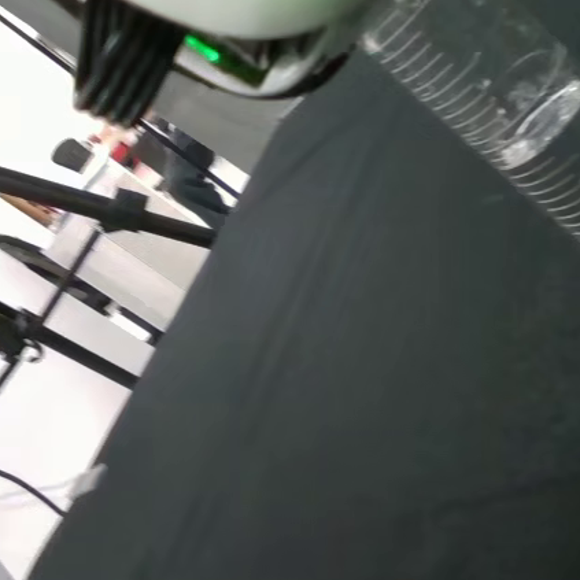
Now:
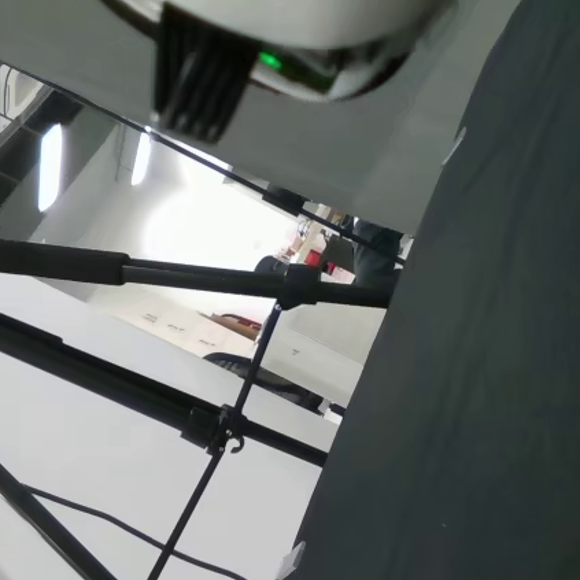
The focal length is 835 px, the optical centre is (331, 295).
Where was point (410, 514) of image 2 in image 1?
[223, 464]
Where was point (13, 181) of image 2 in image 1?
out of view
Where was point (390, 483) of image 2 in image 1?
[203, 429]
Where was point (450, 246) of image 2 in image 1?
[283, 210]
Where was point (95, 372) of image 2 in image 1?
out of view
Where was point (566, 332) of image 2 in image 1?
[384, 340]
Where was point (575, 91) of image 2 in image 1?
[418, 105]
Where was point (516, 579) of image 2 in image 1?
[318, 543]
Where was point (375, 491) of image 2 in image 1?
[186, 433]
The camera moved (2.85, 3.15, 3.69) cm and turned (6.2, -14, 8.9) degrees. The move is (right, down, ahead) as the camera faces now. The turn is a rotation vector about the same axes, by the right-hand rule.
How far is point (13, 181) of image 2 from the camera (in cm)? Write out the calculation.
Match in image 1: out of view, so can't triangulate
Depth ≈ 681.4 cm
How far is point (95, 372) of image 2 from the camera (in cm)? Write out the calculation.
Match in image 1: out of view, so can't triangulate
Depth ≈ 85.9 cm
